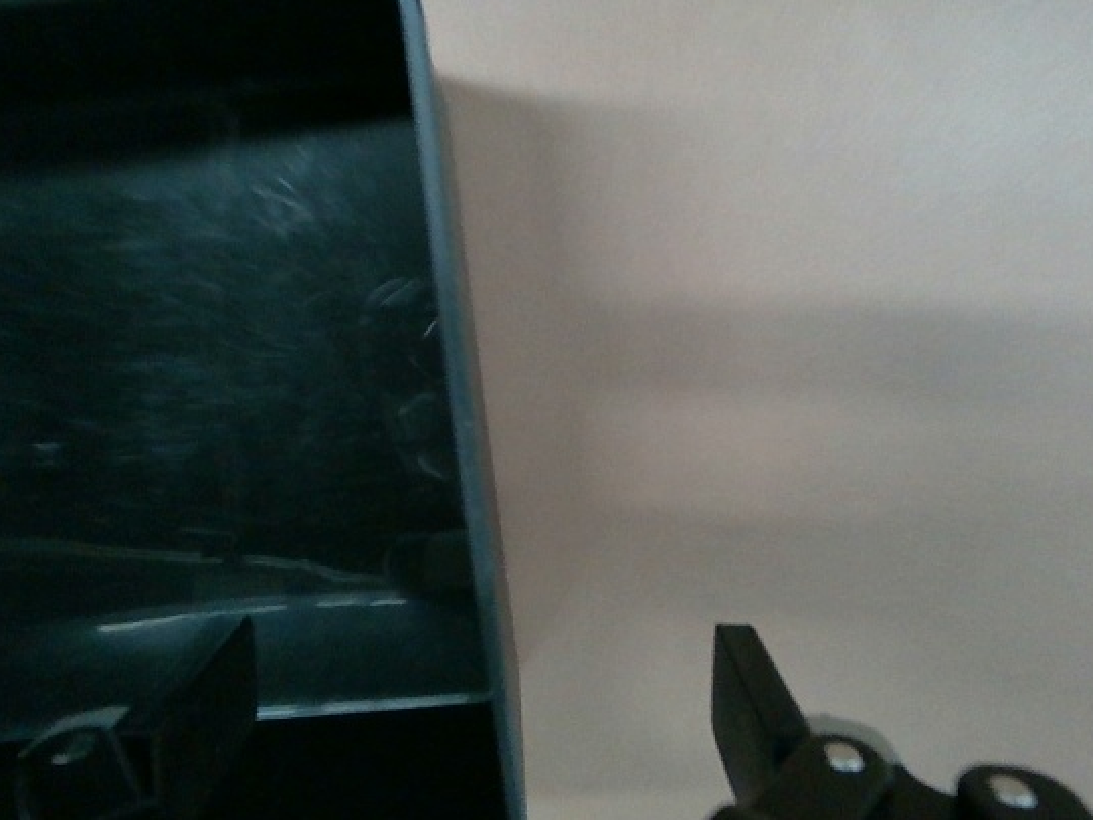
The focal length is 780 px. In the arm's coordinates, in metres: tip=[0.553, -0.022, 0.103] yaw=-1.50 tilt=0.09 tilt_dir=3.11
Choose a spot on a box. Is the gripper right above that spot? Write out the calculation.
Box: pixel (184, 394)
Going straight down, the gripper lands at: (494, 616)
Offset right in the image ≈ -0.107 m
Offset up in the image ≈ 0.029 m
Image right, in the arm's axes = (cos(yaw), sin(yaw)) = (cos(-1.50), sin(-1.50)) = (0.071, -0.997)
Image up, in the arm's axes = (-sin(yaw), cos(yaw)) = (0.997, 0.071)
Move = offset right * image right + offset up * image up = -0.107 * (0.071, -0.997) + 0.029 * (0.997, 0.071) = (0.021, 0.109) m
Target = tip + move = (0.553, -0.022) + (0.021, 0.109) = (0.574, 0.087) m
Distance to move = sqrt(0.021^2 + 0.109^2) = 0.111 m
Lined up (within 0.02 m)? 0.111 >= 0.02, so no
